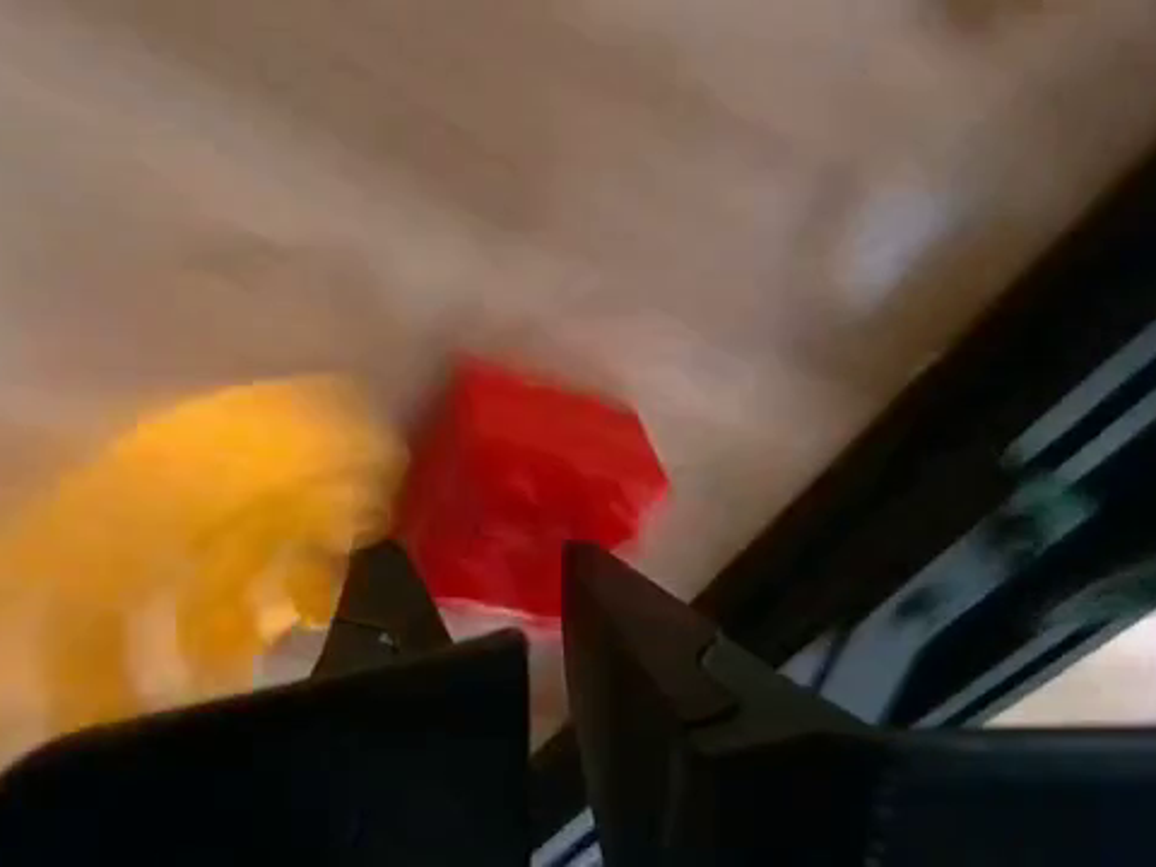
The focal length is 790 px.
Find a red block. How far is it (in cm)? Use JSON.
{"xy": [521, 492], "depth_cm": 11.3}
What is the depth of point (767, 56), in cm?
9.5
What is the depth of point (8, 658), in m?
0.14
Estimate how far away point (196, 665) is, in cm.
14.3
